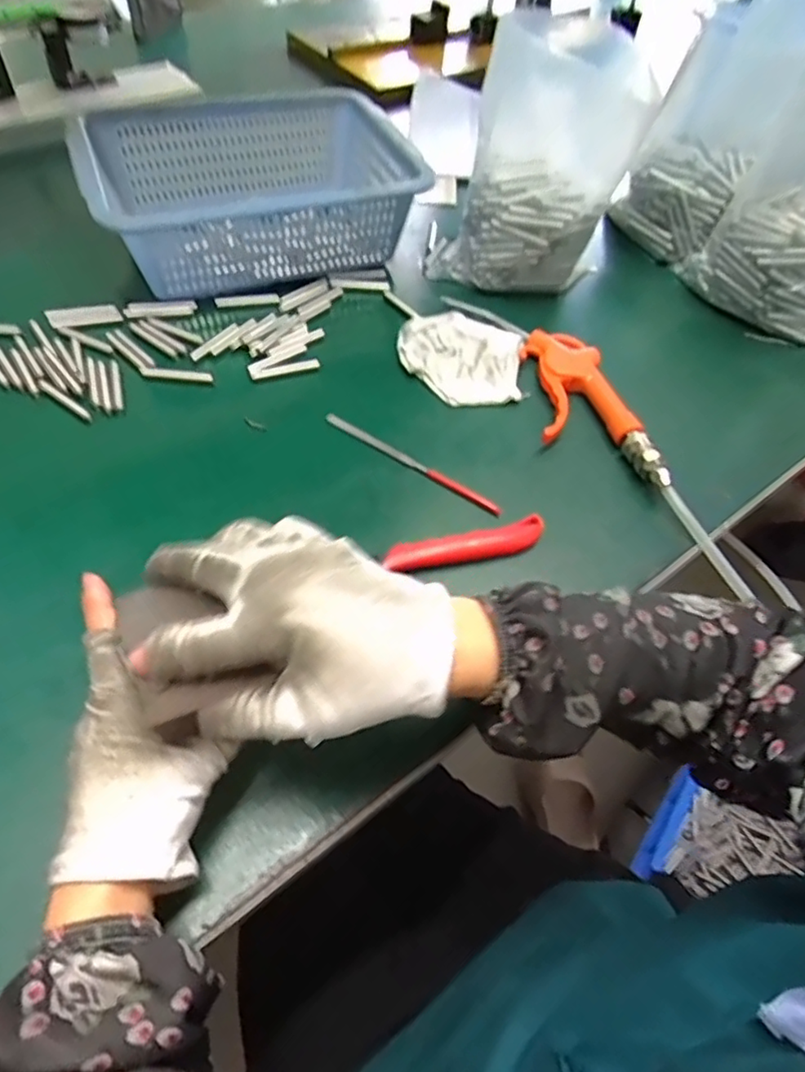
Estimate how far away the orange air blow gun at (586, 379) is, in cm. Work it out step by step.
Edges: (564, 334), (657, 488)
Physical size: about 14.9 cm
Size in the image = sqrt((657 - 564)^2 + (488 - 334)^2) = 180 px
Focal length: about 610 px
Depth = focal length * physical size / size in the image = 610 * 14.9 / 180 = 50.5 cm
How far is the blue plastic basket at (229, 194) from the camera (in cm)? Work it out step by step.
Edges: (89, 213), (432, 172)
Physical size: about 34.1 cm
Size in the image = sqrt((432 - 89)^2 + (213 - 172)^2) = 345 px
Depth = focal length * physical size / size in the image = 610 * 34.1 / 345 = 60.3 cm
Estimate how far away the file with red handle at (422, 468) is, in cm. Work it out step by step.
Edges: (326, 415), (501, 513)
Physical size: about 15.3 cm
Size in the image = sqrt((501 - 326)^2 + (513 - 415)^2) = 201 px
Depth = focal length * physical size / size in the image = 610 * 15.3 / 201 = 46.4 cm
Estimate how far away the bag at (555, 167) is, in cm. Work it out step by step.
Edges: (593, 16), (508, 292)
Physical size: about 26.0 cm
Size in the image = sqrt((593 - 508)^2 + (292 - 16)^2) = 289 px
Depth = focal length * physical size / size in the image = 610 * 26.0 / 289 = 54.9 cm
